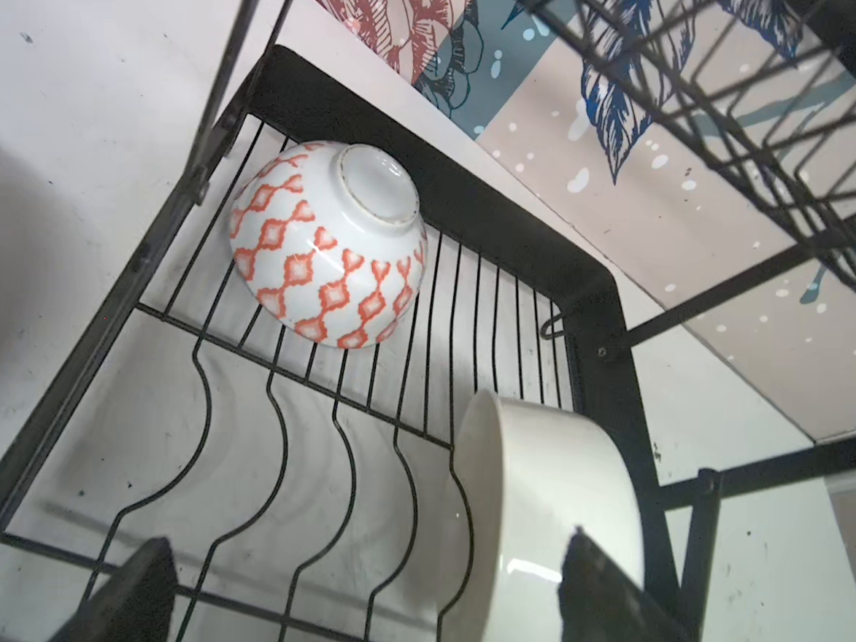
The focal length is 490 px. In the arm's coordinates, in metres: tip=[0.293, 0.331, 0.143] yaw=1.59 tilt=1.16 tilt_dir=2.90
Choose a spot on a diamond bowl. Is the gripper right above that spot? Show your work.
Diamond bowl: at (328, 243)
Where the gripper would land: (181, 611)
Gap right in the picture ≈ 0.023 m
Gap up in the picture ≈ 0.134 m
Picture right, in the arm's axes = (cos(yaw), sin(yaw)) = (cos(1.59), sin(1.59)) = (-0.019, 1.000)
Picture up, in the arm's axes = (-sin(yaw), cos(yaw)) = (-1.000, -0.019)
Move = gap right · picture right + gap up · picture up = 0.023 · (-0.019, 1.000) + 0.134 · (-1.000, -0.019) = (-0.134, 0.020) m
Goal = tip + move = (0.293, 0.331) + (-0.134, 0.020) = (0.159, 0.351) m
Length of the move = √((-0.134)² + 0.020²) = 0.135 m
Lined up (within 0.02 m)? 0.135 ≥ 0.02, so no
